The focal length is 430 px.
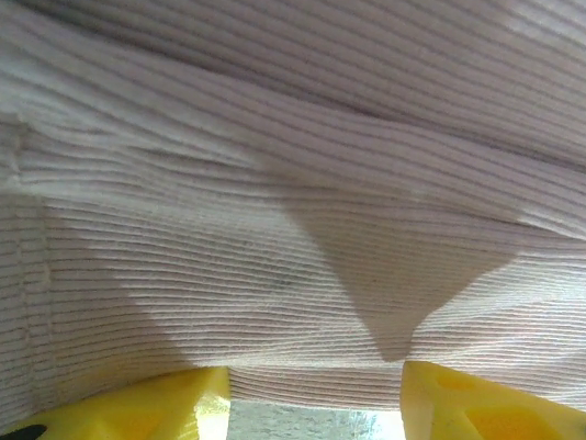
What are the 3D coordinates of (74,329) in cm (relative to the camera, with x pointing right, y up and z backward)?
(-3.8, -1.9, -7.6)

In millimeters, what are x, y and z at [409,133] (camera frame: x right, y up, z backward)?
(17, 13, -62)

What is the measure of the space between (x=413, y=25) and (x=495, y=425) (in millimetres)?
63

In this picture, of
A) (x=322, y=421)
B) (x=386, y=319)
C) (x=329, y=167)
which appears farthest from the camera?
(x=322, y=421)

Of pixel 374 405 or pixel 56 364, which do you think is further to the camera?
pixel 374 405

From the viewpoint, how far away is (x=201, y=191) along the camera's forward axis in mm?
62

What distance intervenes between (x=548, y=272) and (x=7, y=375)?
101 mm

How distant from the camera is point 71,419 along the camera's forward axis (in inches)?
2.62

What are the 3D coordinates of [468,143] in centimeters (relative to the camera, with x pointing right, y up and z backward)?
(2.7, 1.2, -6.4)

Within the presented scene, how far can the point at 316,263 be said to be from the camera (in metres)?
0.077

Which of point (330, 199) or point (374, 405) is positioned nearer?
point (330, 199)

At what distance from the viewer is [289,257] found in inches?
2.96

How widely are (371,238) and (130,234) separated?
40 mm

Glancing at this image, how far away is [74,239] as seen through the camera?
6.9cm

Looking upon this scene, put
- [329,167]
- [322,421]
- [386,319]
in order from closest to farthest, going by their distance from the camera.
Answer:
[329,167], [386,319], [322,421]

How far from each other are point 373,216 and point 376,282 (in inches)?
0.64

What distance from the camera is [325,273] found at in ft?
0.257

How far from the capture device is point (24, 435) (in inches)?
2.47

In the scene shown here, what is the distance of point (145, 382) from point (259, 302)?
0.084 feet

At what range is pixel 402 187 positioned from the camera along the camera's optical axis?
6.6cm

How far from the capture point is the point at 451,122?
0.204 feet

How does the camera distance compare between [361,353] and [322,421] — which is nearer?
[361,353]
